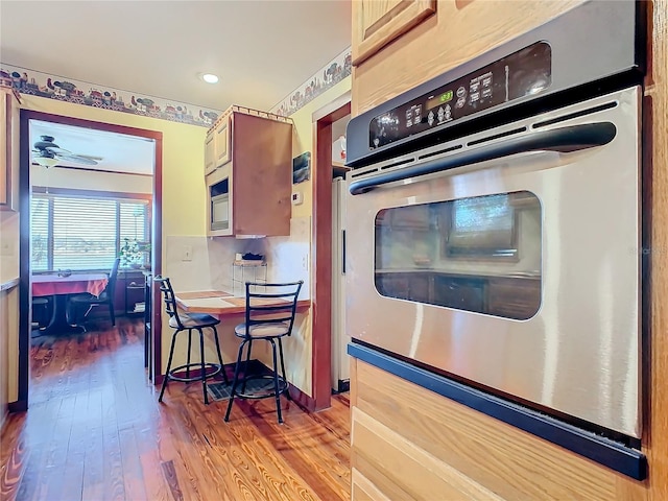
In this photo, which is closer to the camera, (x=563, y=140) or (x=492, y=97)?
(x=563, y=140)

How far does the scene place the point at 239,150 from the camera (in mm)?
2713

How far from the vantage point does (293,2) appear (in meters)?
1.82

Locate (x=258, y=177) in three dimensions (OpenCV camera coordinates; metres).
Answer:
(-0.56, -0.53, 2.79)

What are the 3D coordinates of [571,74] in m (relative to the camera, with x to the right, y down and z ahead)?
(0.34, -0.25, 0.54)

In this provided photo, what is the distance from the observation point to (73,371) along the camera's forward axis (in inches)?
136

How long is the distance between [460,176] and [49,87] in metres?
3.12

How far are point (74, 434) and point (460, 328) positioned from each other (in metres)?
2.55

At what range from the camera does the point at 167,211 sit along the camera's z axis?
3148mm

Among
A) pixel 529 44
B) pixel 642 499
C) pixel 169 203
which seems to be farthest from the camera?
pixel 169 203

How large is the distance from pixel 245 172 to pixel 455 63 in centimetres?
217

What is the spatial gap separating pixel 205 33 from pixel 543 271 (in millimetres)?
2185

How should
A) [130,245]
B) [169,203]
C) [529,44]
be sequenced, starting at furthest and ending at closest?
[130,245]
[169,203]
[529,44]

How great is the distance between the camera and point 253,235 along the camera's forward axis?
280 cm

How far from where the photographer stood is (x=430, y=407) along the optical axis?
801mm

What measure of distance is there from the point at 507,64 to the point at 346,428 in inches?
91.1

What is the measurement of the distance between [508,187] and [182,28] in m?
2.09

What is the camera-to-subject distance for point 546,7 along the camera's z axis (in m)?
0.59

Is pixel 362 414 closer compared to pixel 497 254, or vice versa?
pixel 497 254

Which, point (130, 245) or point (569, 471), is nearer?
point (569, 471)

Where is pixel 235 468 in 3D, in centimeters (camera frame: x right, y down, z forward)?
(-51, 112, 195)

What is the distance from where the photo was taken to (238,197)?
270cm

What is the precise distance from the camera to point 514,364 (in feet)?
2.02
